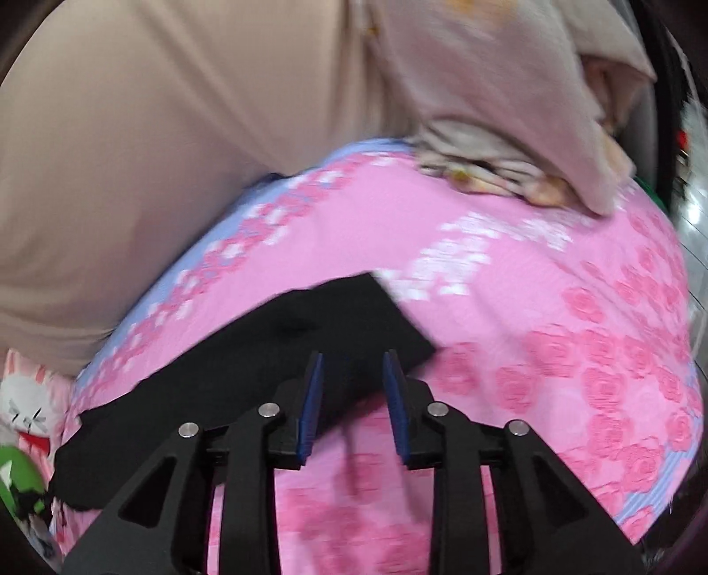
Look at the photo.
| viewer distance to the spot at (x=467, y=280) (centimeters) | 20 |
| closest to lens, the spot at (x=517, y=383) or the spot at (x=343, y=108) | spot at (x=517, y=383) |
| distance from camera to the spot at (x=428, y=485) (centimeters) | 12 |
| farther from camera (the spot at (x=270, y=150) vs the spot at (x=455, y=95)) | spot at (x=270, y=150) |
| the spot at (x=169, y=461) z-depth (centimeters) | 5 |
